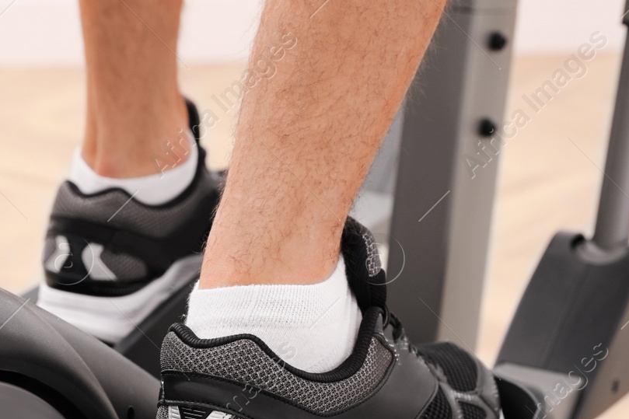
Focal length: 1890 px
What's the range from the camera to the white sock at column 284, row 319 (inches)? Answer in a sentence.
By my estimate, the white sock at column 284, row 319 is 45.7 inches from the camera.

